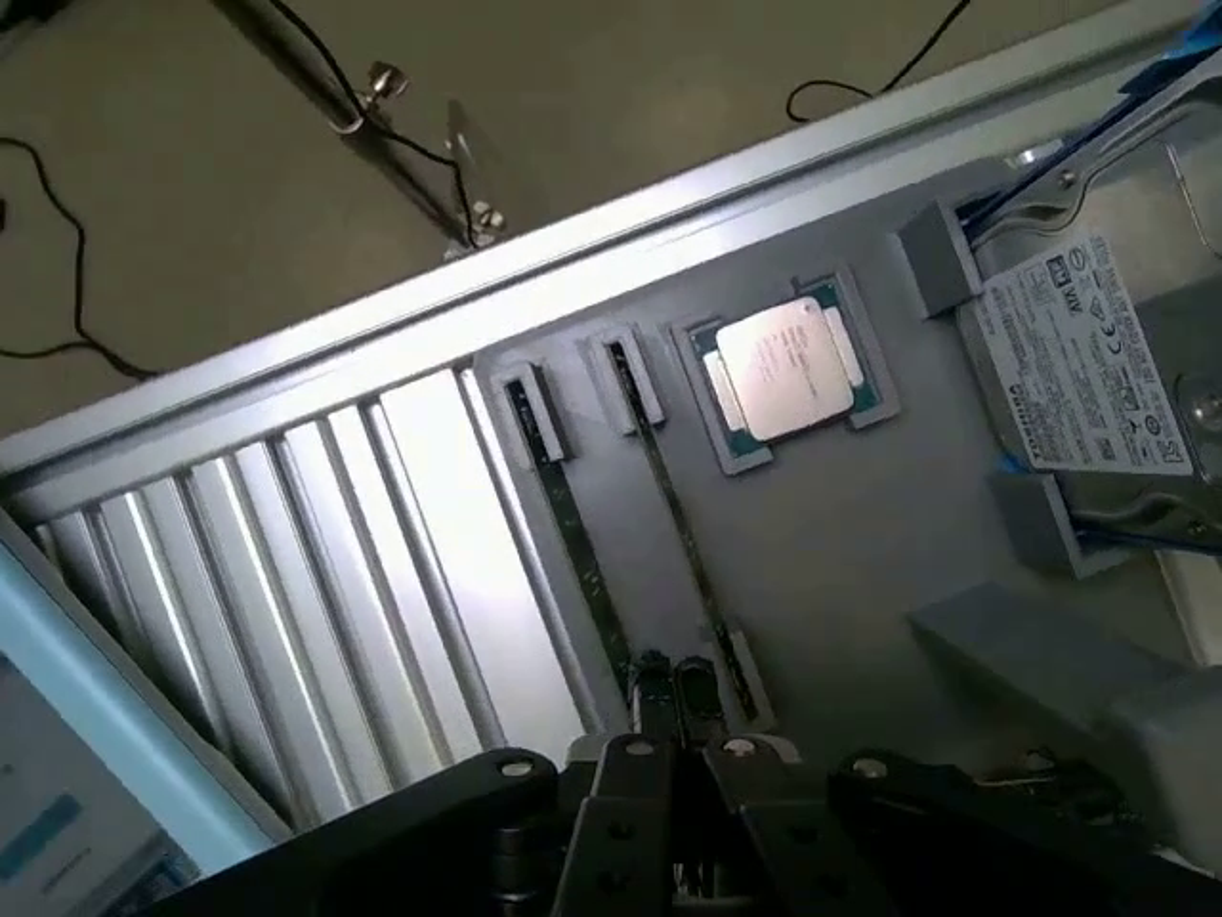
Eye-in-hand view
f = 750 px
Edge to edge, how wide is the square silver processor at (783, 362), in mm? ~38 mm
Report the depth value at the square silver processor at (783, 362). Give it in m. ~0.256 m
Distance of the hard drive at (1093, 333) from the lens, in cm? ~18.6 cm
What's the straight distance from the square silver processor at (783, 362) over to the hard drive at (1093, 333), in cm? ~9.3 cm
